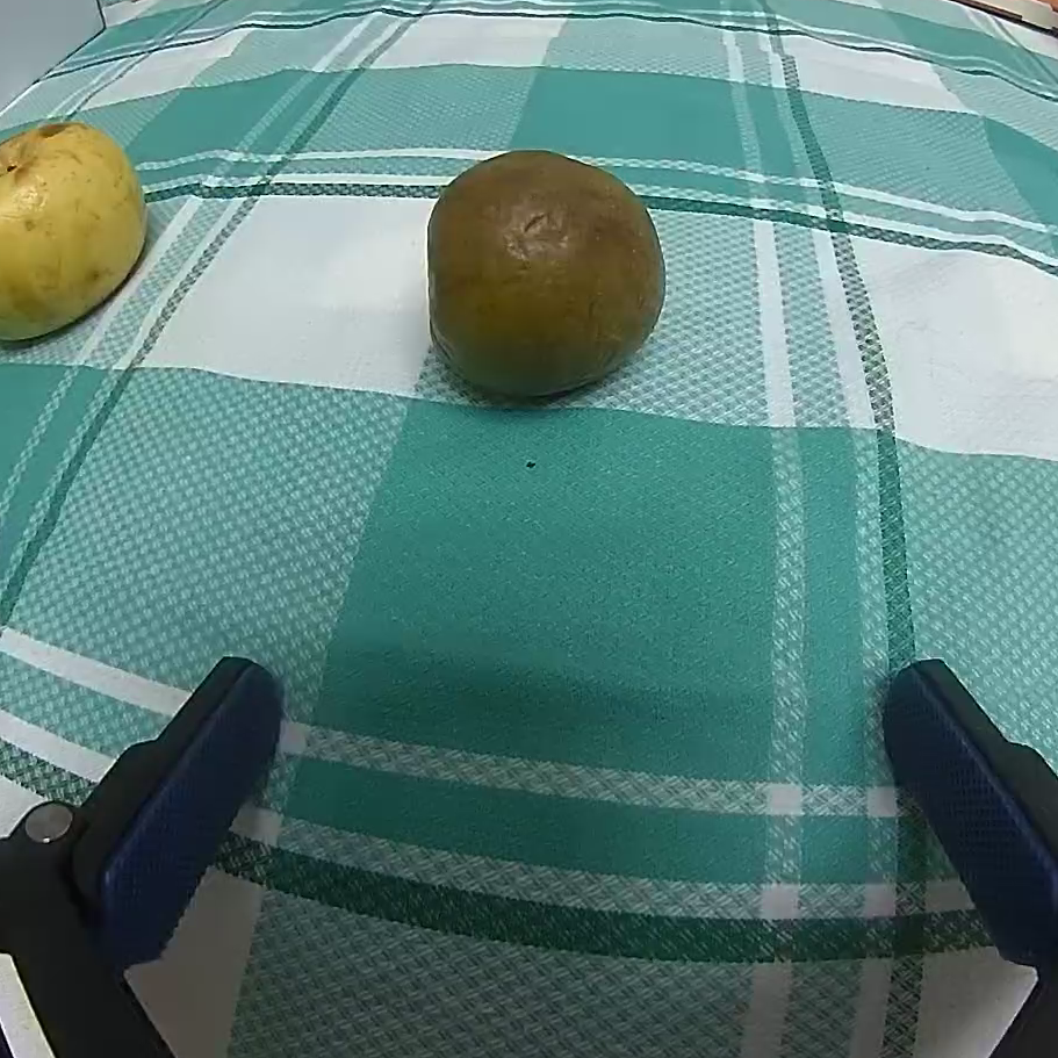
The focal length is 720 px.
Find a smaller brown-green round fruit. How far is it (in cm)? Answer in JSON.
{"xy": [545, 264], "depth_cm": 11.7}
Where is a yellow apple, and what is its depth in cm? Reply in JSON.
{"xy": [35, 232], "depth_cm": 13.5}
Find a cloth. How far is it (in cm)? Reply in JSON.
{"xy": [577, 877], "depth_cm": 9.0}
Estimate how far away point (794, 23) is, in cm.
29.9
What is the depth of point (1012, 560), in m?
0.121
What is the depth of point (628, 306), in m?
0.125
